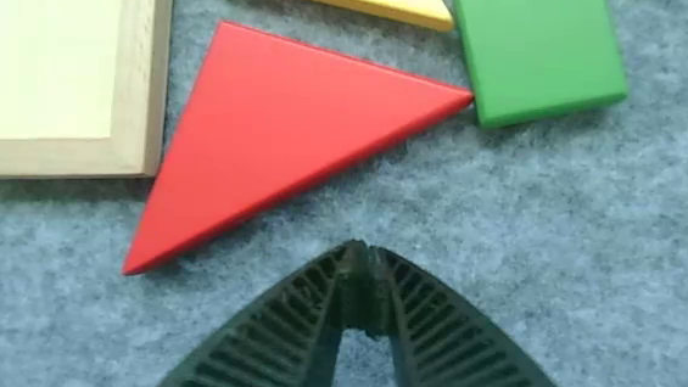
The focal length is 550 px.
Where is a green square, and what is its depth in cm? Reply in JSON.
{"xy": [541, 50], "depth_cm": 12.8}
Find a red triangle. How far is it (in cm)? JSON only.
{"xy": [281, 113], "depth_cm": 13.1}
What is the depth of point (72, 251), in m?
0.140
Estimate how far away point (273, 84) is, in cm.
13.2
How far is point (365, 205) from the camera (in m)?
0.135
